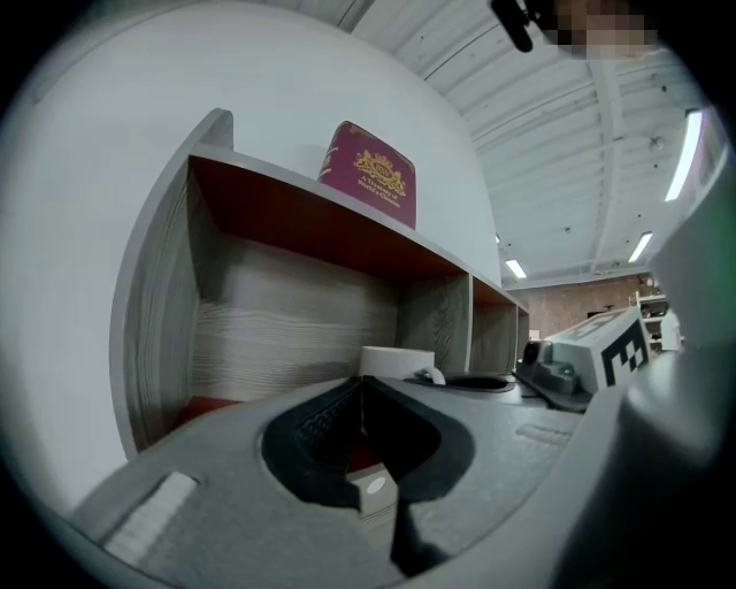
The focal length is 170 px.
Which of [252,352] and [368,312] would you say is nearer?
[252,352]

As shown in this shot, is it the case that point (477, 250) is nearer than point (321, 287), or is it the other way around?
point (321, 287)

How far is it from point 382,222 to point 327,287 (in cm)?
13.7

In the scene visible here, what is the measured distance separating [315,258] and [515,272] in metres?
4.275

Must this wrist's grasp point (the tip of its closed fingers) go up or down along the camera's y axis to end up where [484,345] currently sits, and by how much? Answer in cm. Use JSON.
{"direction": "down", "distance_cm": 9.8}

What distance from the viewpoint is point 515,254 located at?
2.775 meters

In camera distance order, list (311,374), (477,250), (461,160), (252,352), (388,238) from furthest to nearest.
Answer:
(461,160), (477,250), (311,374), (252,352), (388,238)

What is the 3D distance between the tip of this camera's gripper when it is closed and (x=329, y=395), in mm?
38

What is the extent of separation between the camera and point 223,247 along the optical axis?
172 mm

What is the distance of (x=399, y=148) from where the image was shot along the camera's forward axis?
14.87 inches

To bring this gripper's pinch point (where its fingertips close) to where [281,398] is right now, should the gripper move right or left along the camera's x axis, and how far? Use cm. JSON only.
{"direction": "left", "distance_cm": 4.9}

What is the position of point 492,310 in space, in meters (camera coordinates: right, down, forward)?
(0.359, 0.050, 0.424)

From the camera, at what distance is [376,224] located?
13.8cm

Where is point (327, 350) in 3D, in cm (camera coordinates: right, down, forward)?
(-5.4, 8.2, 23.4)

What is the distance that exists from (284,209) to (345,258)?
0.355 feet

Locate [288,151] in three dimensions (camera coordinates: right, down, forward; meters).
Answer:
(-0.126, -0.230, 0.223)

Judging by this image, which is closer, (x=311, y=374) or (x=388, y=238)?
(x=388, y=238)

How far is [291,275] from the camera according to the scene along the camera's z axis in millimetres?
218

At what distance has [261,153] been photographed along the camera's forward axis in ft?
0.656

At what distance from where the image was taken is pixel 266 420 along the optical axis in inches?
2.01

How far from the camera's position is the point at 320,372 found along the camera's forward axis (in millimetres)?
224

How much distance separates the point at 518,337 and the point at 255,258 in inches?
31.73

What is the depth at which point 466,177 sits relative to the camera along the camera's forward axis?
2.026ft

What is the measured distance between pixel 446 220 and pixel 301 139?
408 mm

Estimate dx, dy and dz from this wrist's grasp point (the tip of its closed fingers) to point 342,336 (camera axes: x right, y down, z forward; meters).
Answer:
(-0.042, 0.012, 0.139)

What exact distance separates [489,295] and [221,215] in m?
0.440

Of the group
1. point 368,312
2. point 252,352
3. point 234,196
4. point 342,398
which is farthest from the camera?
point 368,312
